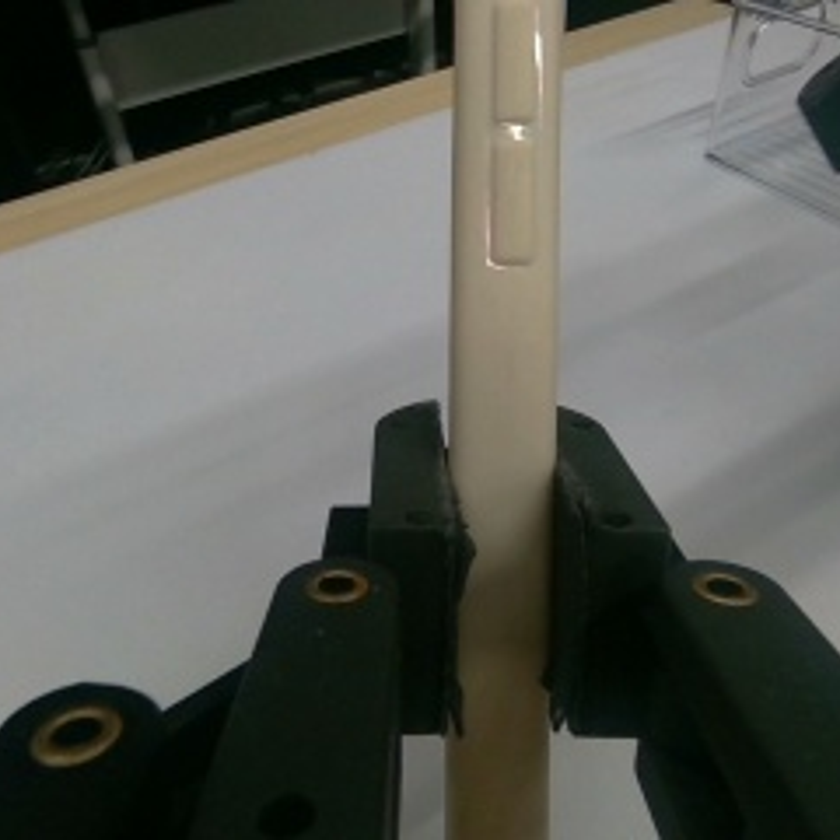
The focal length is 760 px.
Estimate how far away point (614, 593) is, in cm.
7.7
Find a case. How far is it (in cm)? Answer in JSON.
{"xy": [502, 351], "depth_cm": 8.8}
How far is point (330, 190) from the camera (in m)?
0.37
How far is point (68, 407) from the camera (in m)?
0.27
